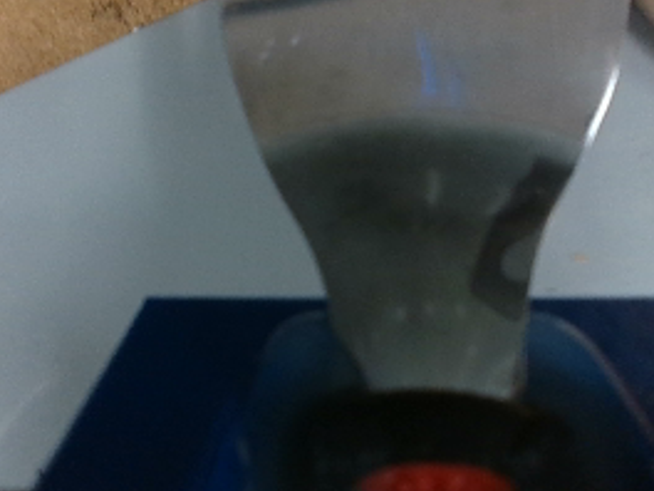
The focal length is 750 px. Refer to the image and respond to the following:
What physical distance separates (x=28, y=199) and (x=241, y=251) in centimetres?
4.7

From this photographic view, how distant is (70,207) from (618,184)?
0.114 meters

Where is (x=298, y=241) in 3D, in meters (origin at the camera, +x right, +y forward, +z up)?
(-0.006, 0.155, 0.001)

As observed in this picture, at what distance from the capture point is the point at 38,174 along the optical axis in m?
0.162

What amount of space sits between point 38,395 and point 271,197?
61mm

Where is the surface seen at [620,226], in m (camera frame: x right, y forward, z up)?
(0.060, 0.153, 0.004)

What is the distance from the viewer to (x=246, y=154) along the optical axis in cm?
15.9

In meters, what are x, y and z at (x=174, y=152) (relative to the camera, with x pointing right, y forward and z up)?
(-0.032, 0.161, 0.020)

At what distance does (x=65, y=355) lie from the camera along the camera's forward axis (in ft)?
0.507

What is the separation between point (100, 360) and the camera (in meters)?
0.154

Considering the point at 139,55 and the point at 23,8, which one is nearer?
the point at 139,55

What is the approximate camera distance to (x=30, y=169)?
0.534ft

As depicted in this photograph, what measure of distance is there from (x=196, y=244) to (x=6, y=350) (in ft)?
0.142

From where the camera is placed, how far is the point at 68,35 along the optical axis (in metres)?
0.440

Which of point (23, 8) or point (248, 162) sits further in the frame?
point (23, 8)

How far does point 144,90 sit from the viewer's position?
165 mm

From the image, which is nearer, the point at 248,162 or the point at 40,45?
the point at 248,162

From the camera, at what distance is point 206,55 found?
0.542ft

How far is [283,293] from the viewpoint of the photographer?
15.4cm

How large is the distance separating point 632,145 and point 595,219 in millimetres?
18
